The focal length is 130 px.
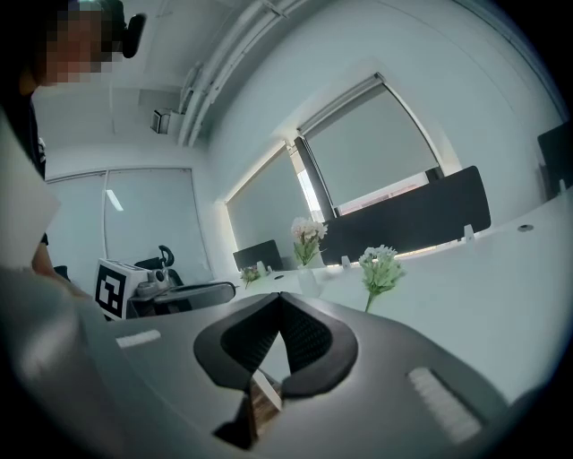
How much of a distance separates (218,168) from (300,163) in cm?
115.8

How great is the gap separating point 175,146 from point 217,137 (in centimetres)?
70.8

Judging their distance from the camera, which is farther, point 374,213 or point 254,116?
point 254,116

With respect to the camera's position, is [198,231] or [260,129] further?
[198,231]

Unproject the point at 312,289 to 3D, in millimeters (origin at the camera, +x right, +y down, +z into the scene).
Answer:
(101, 219, 449)

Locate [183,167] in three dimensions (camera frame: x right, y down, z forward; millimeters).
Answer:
(-1438, -851, 1565)

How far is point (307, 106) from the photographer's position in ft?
2.350

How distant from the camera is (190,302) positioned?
0.122 meters

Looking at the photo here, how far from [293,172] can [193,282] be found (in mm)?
1624

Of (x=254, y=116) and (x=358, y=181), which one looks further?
(x=254, y=116)

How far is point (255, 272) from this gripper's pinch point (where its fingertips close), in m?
0.940

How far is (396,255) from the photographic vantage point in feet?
1.536

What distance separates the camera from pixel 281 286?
680mm

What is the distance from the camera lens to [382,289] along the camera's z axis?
1.030ft

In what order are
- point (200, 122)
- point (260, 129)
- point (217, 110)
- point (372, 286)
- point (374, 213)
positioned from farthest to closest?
point (217, 110) → point (200, 122) → point (260, 129) → point (374, 213) → point (372, 286)

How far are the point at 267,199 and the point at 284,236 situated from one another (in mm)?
379

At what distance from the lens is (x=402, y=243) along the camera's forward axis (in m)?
0.443

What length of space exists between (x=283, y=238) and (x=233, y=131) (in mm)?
1276

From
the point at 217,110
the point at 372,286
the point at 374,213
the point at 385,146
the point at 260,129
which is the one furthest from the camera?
the point at 217,110

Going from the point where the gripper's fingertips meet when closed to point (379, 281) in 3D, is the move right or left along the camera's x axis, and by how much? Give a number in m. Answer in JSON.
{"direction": "right", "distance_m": 0.264}

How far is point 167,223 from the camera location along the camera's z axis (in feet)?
4.393

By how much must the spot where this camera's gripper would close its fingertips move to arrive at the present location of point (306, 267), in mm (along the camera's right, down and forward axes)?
(86, 91, 359)

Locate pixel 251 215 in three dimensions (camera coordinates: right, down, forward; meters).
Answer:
(-0.365, -0.126, 1.452)

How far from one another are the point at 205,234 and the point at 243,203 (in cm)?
64.9

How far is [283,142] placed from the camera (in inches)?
40.00

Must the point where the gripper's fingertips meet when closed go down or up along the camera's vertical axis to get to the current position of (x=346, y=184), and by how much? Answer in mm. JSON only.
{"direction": "up", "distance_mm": 329}

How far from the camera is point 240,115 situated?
113.6 centimetres
